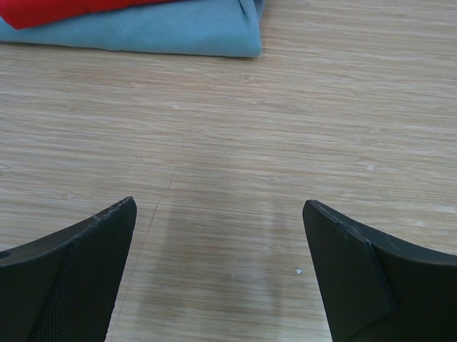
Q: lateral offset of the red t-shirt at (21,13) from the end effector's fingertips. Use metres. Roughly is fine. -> left by 0.16 m
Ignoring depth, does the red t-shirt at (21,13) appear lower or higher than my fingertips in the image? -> higher
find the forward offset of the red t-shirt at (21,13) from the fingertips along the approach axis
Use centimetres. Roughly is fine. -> about 16 cm
